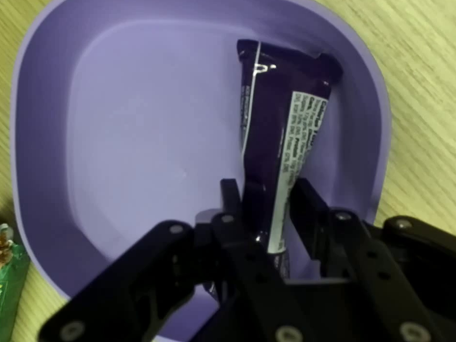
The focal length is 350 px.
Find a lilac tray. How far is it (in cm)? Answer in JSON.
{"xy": [130, 116], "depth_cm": 20.2}
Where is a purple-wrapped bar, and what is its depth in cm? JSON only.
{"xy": [269, 116], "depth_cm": 13.9}
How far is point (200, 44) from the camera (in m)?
0.180
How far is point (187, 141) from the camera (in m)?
0.196
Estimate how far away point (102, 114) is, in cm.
20.7
